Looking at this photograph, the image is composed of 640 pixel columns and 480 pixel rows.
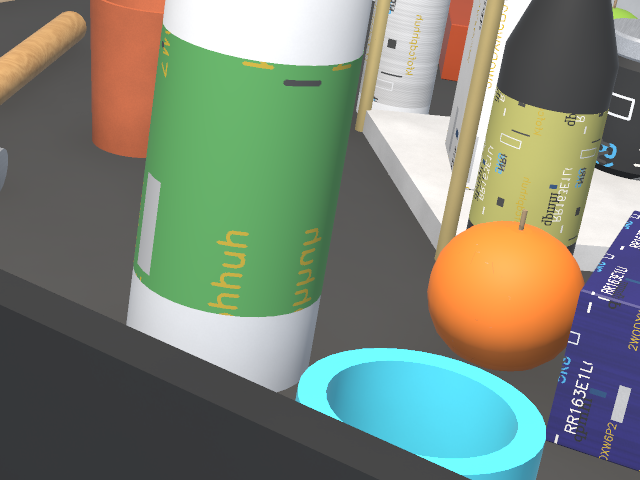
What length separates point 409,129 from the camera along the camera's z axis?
101.5 cm

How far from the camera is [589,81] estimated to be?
743mm

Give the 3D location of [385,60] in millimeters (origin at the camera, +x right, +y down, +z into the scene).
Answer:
(47, -129, 1056)

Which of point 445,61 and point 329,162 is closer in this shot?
point 329,162

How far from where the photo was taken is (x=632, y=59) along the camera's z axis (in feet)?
3.163

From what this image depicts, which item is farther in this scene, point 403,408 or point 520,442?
point 403,408

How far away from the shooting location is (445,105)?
1.144m

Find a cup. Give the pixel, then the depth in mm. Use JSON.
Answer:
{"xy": [124, 72], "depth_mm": 896}

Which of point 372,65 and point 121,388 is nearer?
point 121,388

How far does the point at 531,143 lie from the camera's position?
75.6 cm

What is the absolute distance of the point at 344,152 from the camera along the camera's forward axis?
2.121ft

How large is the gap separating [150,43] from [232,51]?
0.300 metres

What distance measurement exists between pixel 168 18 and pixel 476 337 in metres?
0.210

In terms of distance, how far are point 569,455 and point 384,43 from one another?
46.8cm

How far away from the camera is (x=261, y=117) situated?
606 mm

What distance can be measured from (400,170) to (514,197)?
185 millimetres

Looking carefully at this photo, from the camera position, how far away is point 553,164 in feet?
2.486

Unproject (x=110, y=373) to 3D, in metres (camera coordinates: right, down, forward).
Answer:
(-0.064, 0.041, 0.451)
